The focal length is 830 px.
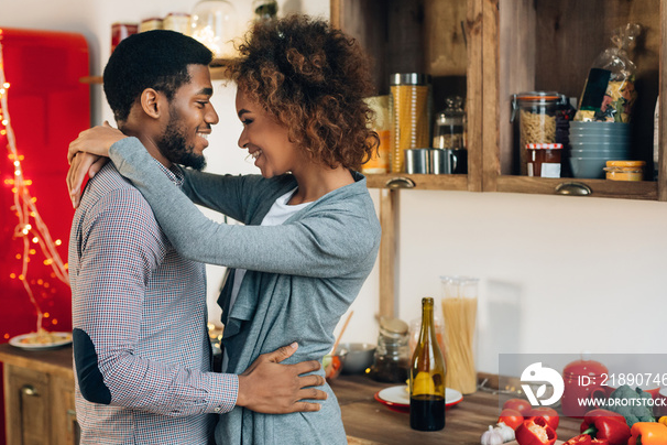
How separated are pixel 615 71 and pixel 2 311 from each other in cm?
245

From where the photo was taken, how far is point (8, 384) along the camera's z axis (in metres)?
2.95

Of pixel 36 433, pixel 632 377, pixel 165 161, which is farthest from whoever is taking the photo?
pixel 36 433

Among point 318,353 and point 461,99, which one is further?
point 461,99

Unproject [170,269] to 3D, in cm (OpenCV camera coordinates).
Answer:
(-30, 9, 153)

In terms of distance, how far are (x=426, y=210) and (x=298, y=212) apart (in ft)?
3.37

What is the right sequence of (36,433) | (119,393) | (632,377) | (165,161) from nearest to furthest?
(119,393)
(165,161)
(632,377)
(36,433)

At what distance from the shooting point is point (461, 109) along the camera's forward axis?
2.32m

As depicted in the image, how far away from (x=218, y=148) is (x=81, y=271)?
1.73m

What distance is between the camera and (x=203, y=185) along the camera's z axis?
6.38 feet

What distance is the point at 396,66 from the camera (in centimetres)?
253

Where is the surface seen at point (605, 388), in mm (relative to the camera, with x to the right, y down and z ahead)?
(672, 409, 2059)

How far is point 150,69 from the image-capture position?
1.56 meters

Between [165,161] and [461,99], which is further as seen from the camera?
[461,99]

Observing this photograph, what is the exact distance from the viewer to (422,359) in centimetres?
203

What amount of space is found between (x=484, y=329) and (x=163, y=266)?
1238 mm

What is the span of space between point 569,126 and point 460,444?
0.78 m

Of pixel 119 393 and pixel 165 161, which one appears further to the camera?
pixel 165 161

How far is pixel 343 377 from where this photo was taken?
254cm

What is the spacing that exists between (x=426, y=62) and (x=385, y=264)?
65cm

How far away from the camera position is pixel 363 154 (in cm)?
172

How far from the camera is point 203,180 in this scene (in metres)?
1.95

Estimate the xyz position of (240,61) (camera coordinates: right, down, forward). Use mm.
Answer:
(-189, -327, 1688)
